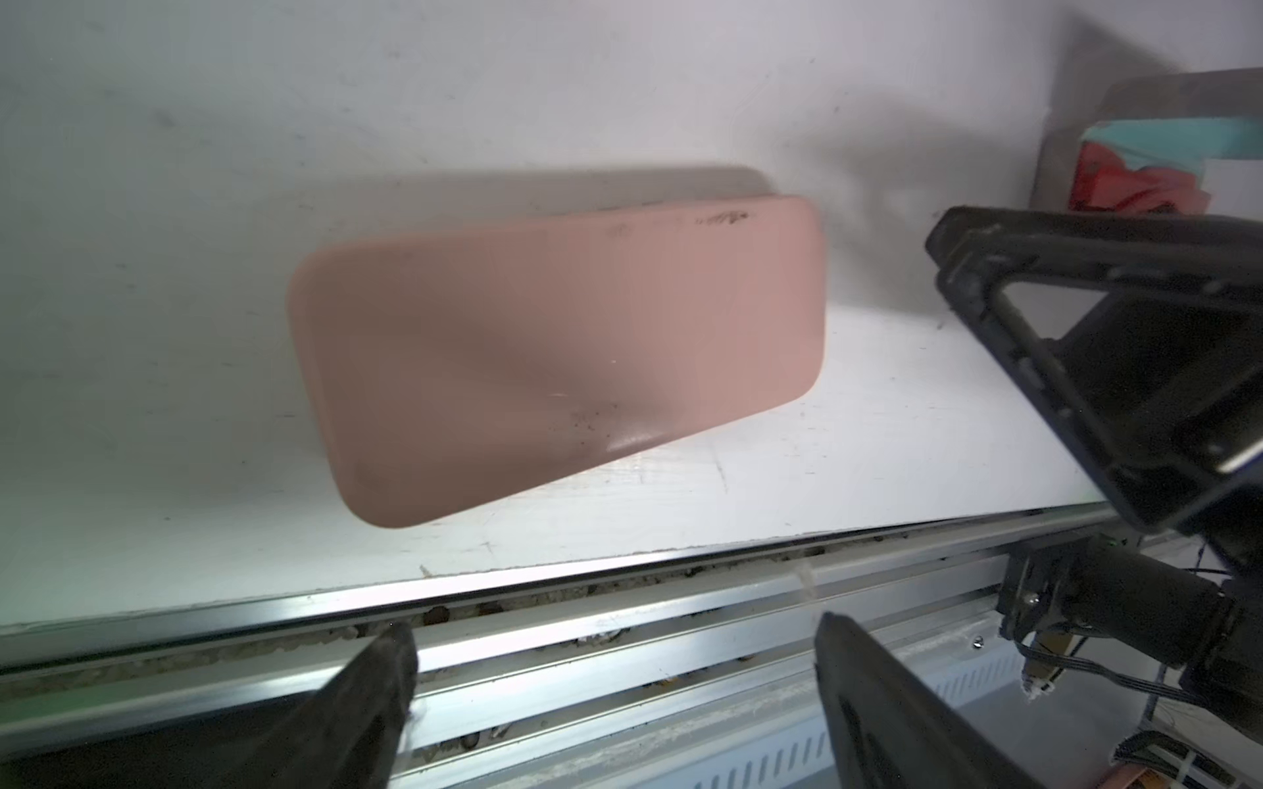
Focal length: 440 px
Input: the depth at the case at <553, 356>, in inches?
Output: 5 inches
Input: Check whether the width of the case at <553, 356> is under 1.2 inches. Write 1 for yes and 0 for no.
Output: 0
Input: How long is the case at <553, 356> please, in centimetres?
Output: 17 centimetres
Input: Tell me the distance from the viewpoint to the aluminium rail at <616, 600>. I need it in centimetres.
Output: 19 centimetres
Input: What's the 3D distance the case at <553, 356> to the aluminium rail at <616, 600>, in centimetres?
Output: 11 centimetres
